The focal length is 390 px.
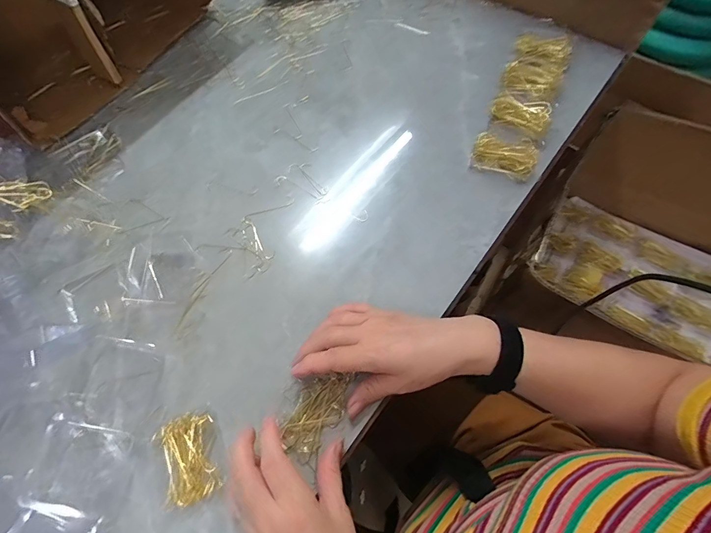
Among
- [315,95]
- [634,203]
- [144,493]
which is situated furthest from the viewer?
[634,203]

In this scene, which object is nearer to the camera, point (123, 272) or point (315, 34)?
point (123, 272)

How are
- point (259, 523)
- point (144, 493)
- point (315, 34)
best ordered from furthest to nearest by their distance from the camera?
point (315, 34) > point (144, 493) > point (259, 523)

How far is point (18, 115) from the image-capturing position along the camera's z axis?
517 millimetres

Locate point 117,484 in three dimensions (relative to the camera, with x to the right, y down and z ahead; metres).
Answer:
(-0.214, 0.196, 0.346)

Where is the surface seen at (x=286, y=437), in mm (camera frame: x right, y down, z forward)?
(-63, 156, 351)

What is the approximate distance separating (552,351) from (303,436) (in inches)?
9.31

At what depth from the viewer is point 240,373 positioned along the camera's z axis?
0.385 meters

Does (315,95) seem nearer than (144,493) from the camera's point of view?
No

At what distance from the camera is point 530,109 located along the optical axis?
1.600ft

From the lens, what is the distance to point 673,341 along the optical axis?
65.1 cm

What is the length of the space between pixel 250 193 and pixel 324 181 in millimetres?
93

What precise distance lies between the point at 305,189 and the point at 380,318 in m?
0.200

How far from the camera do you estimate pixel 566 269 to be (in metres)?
0.713

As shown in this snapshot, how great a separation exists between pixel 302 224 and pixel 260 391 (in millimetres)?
189

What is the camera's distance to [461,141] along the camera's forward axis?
492 mm

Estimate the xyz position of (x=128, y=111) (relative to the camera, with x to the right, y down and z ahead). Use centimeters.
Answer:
(-32.3, -22.1, 54.7)

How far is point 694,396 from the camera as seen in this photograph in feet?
0.954

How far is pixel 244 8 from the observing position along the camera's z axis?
2.118ft

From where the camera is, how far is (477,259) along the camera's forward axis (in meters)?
0.419

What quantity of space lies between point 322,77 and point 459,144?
22.7 cm

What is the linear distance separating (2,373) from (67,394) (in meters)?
0.068

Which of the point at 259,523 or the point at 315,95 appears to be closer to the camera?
the point at 259,523
